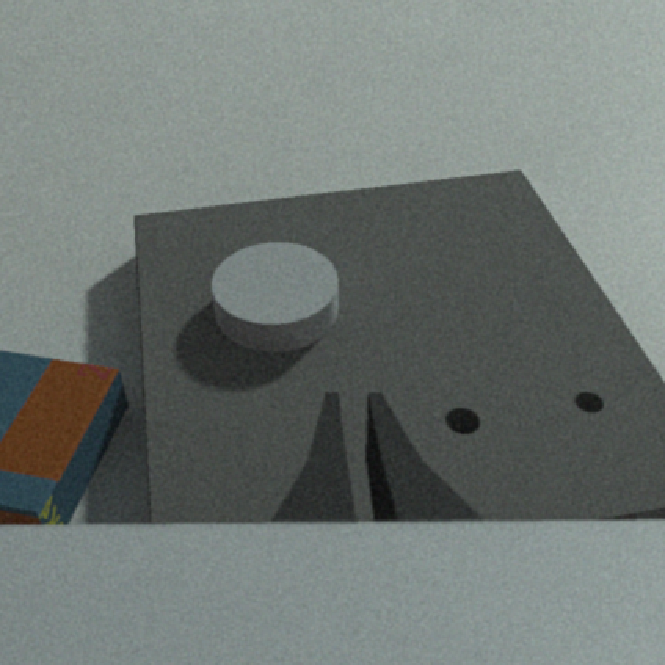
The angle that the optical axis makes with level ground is 44 degrees.
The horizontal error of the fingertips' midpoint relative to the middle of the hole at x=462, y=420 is 3.1 cm.
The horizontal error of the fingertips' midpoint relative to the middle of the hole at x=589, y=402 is 5.9 cm.
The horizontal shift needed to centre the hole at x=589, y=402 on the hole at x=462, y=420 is 2.9 cm.
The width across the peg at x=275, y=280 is 3.1 cm.
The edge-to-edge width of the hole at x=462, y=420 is 0.8 cm.
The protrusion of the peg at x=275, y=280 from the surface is 0.9 cm.
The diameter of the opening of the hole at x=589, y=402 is 0.6 cm.
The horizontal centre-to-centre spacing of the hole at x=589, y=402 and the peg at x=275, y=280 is 7.7 cm.
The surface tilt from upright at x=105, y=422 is 0 degrees.
